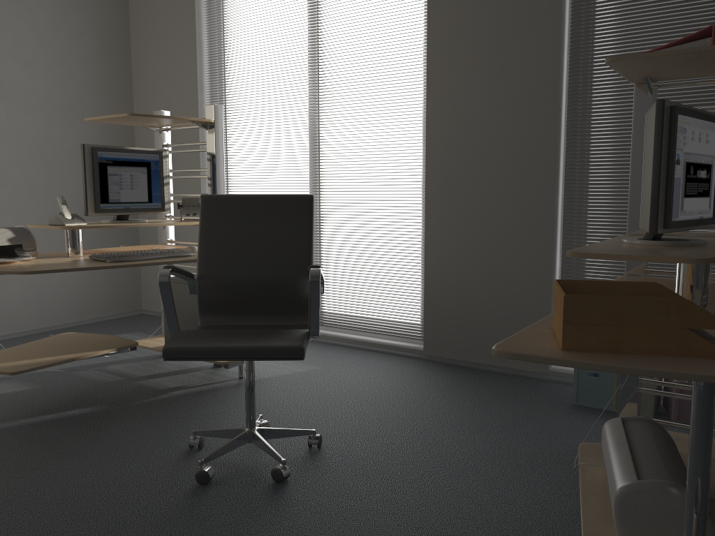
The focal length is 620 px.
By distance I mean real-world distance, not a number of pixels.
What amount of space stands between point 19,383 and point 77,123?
230 cm

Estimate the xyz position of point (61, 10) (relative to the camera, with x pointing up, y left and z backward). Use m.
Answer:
(1.95, 2.25, -4.70)

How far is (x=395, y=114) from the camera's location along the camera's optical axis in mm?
4099

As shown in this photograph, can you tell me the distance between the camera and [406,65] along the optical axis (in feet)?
13.2

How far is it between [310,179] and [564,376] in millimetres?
2222

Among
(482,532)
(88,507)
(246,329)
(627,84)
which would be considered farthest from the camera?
(627,84)

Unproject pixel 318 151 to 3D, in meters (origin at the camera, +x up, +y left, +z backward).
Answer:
(0.82, 0.27, -4.33)

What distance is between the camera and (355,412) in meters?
2.99

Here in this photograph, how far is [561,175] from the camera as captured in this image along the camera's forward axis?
3.46m

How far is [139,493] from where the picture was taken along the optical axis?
2.19 m

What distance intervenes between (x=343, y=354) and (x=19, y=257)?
1.97 meters

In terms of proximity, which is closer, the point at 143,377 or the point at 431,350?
the point at 143,377

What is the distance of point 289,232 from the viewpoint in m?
2.61

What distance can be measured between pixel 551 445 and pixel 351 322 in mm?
2068

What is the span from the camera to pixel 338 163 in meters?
4.39

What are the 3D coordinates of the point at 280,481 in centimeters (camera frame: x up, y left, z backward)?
(-78, 28, -225)

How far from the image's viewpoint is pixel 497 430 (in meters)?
2.75

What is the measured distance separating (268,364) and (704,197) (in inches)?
103

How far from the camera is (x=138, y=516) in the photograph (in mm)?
2031

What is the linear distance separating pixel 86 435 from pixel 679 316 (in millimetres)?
2445

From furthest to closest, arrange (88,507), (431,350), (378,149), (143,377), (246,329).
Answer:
1. (378,149)
2. (431,350)
3. (143,377)
4. (246,329)
5. (88,507)

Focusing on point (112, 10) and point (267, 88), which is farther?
point (112, 10)

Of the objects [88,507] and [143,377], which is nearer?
[88,507]
